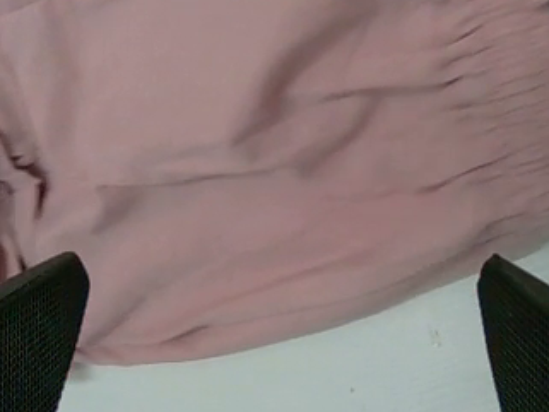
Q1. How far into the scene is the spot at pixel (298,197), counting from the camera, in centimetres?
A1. The camera is 38.0 cm from the spot at pixel (298,197).

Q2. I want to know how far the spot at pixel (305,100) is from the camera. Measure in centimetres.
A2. About 31.4 cm from the camera.

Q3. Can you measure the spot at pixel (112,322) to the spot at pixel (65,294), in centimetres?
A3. 32.7 cm

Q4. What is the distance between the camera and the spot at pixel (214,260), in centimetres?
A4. Estimated at 40.9 cm.

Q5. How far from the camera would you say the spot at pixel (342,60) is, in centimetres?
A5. 29.8 cm, roughly.

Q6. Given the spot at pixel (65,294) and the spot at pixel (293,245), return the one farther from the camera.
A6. The spot at pixel (293,245).

